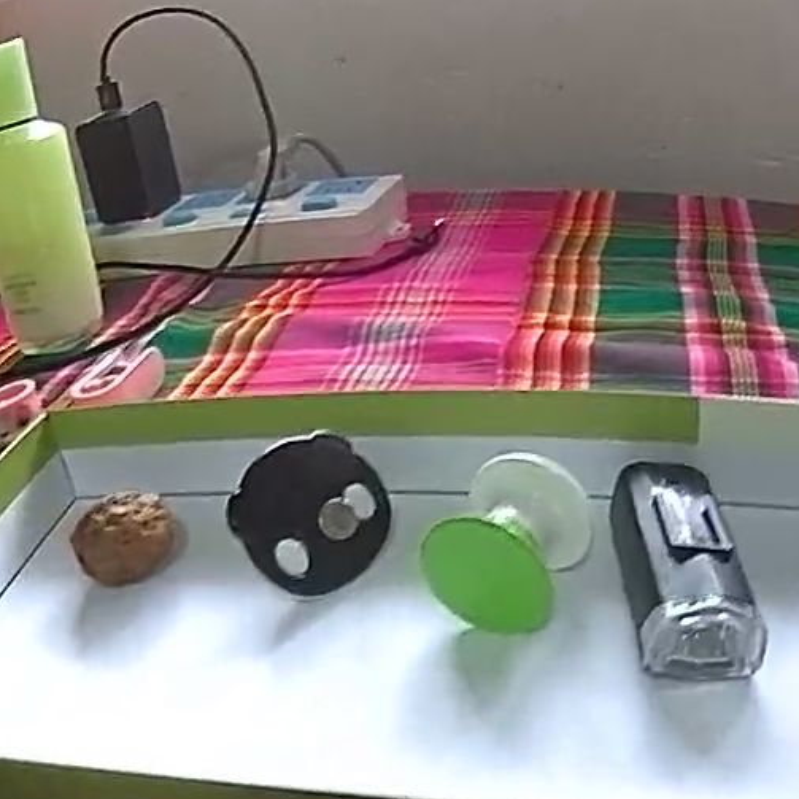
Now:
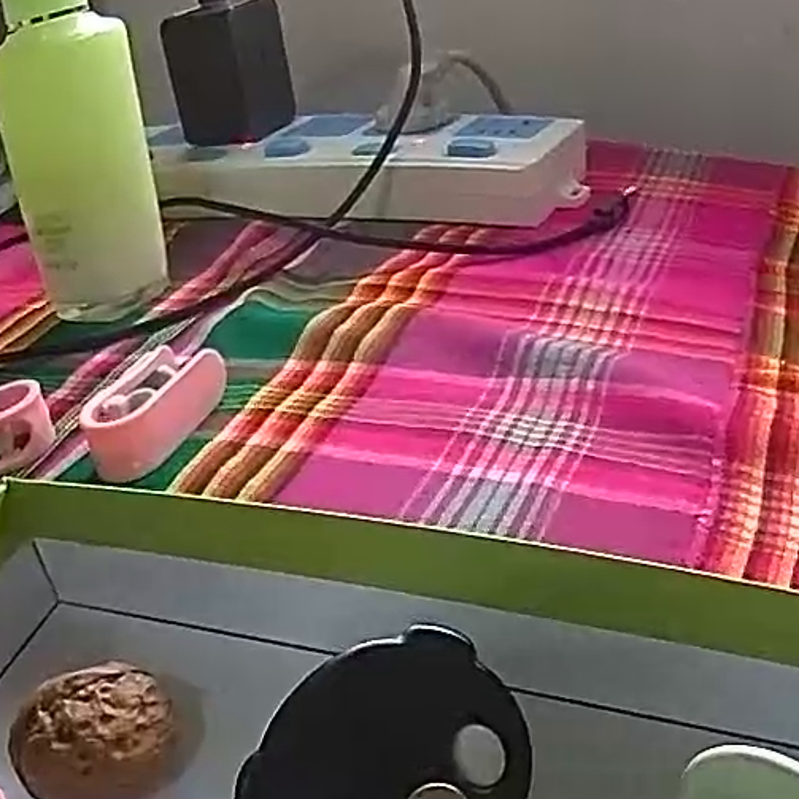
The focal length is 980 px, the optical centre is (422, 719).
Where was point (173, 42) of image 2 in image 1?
[86, 142]
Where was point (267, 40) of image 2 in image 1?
[157, 137]
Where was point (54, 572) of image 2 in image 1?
[74, 475]
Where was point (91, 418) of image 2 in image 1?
[78, 393]
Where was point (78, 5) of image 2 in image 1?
[31, 116]
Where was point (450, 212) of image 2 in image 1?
[307, 253]
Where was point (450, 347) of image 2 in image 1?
[316, 334]
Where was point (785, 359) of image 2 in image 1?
[550, 312]
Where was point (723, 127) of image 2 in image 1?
[518, 169]
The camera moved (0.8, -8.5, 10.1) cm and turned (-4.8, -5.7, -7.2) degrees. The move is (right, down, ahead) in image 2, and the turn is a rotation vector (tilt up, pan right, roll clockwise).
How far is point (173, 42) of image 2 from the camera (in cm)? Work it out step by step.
Same point in image 1: (86, 142)
Lens distortion: too large to triangulate
Depth by eye ≈ 33.5 cm
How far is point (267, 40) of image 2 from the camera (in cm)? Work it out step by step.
Same point in image 1: (157, 137)
Lens distortion: too large to triangulate
Depth by eye ≈ 34.9 cm
